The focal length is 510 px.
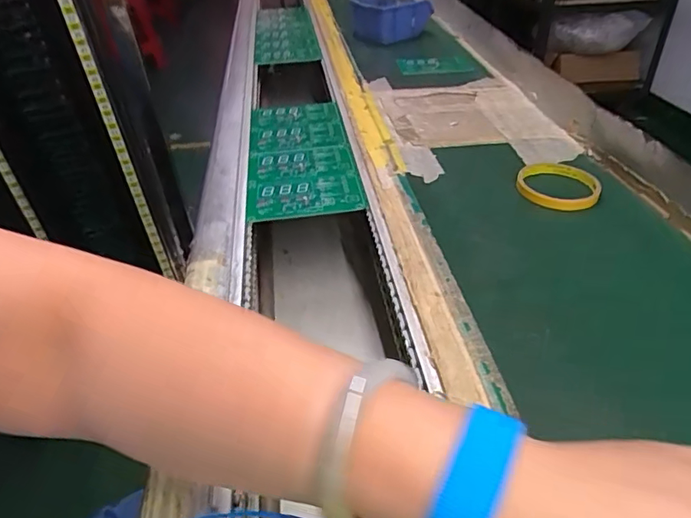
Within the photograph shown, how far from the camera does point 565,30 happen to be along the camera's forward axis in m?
2.488

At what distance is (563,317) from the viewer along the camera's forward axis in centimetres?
38.3

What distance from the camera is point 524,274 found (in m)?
0.405

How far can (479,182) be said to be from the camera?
559 mm

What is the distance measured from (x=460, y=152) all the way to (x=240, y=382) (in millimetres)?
479

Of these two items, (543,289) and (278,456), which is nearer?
(278,456)

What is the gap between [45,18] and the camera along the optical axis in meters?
0.924

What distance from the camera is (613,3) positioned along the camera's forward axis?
2.330m

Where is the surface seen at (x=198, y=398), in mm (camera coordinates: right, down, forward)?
(-62, 59, 218)

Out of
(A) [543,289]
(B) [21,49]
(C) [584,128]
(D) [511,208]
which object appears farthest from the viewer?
(B) [21,49]

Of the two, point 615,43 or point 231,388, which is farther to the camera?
point 615,43

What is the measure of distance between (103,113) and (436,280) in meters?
0.647

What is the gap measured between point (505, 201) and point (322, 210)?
0.191 m

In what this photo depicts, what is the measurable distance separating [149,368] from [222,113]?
23.12 inches

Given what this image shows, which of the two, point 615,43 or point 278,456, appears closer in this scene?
point 278,456

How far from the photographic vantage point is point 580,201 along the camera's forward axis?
1.625 feet

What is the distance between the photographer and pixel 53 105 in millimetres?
990

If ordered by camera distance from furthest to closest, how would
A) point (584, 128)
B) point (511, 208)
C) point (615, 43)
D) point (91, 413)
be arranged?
point (615, 43) > point (584, 128) > point (511, 208) > point (91, 413)

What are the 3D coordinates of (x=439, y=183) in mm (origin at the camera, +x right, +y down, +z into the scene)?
(105, -84, 556)

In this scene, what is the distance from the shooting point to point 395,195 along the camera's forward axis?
523 millimetres

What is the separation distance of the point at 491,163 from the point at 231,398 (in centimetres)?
46.9

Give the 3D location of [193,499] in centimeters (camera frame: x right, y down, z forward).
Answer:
(-8.1, 12.9, 27.7)

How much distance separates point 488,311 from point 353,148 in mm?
335
